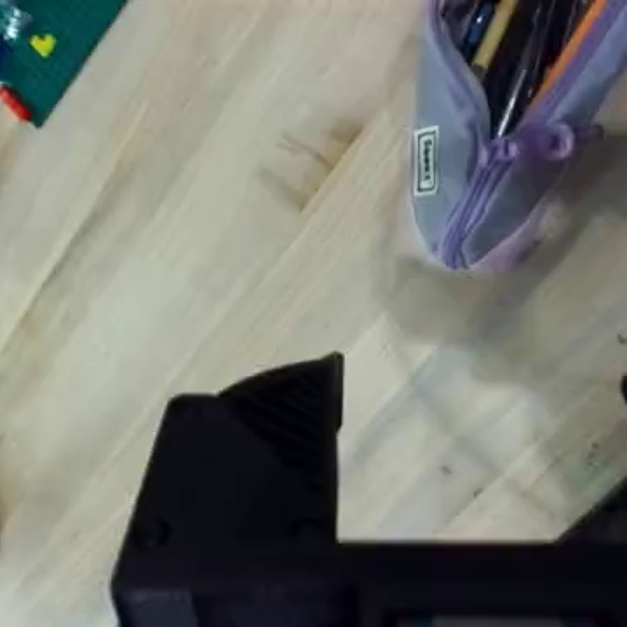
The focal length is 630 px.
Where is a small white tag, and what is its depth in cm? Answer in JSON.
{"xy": [427, 136], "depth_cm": 37.6}
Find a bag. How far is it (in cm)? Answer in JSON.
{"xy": [485, 176], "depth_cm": 33.1}
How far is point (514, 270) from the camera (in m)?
0.426
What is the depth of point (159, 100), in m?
0.471
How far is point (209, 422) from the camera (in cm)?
15.2
